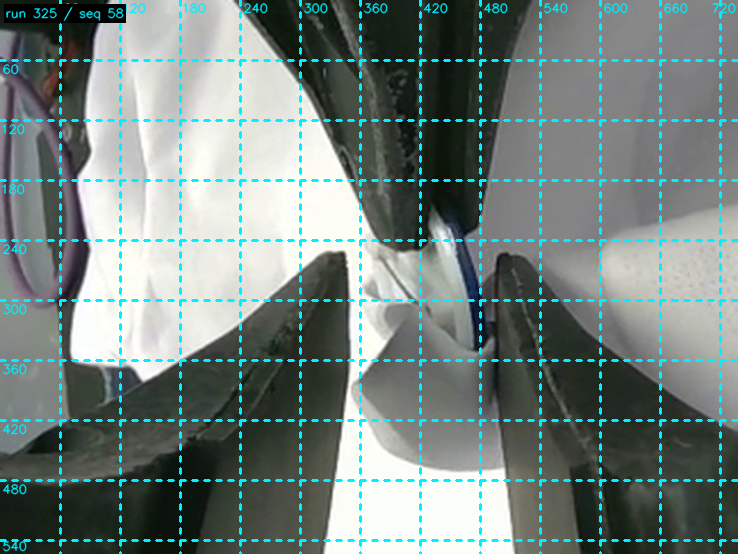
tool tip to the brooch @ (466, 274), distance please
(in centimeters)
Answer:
1.4
